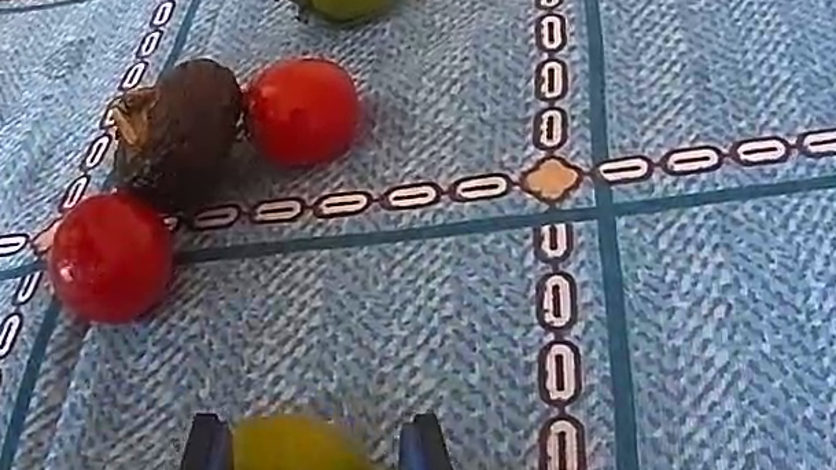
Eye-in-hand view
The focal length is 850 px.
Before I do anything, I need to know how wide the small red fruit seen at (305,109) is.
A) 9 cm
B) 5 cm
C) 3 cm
C
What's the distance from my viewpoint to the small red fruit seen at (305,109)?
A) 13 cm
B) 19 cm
B
